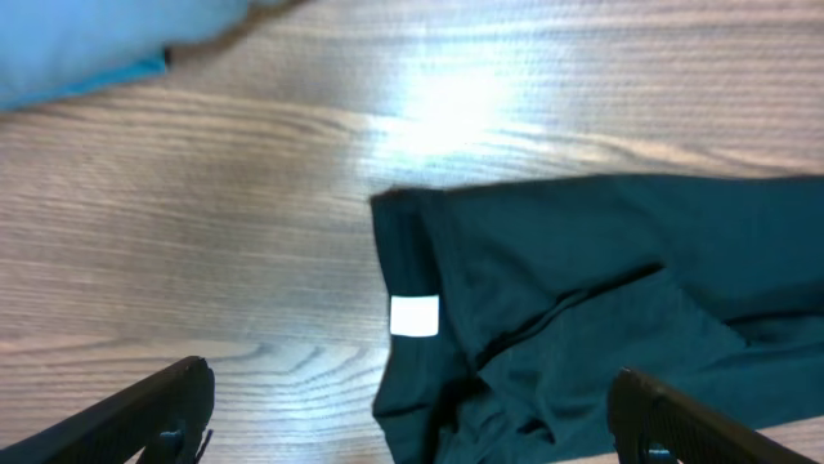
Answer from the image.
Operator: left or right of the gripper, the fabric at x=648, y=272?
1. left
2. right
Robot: 2
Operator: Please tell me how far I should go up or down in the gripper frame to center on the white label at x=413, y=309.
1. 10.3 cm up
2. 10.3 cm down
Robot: 2
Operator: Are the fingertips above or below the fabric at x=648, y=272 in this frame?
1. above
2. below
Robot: 2
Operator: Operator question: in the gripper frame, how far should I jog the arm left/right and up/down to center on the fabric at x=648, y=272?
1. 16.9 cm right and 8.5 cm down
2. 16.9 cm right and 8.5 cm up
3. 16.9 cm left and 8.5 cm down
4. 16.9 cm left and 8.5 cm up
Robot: 1
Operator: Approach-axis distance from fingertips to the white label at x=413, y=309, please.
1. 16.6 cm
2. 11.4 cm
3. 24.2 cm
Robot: 1
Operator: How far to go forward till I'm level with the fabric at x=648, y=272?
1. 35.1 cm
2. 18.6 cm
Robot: 2
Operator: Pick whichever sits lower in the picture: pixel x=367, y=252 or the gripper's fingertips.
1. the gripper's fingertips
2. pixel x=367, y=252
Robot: 1
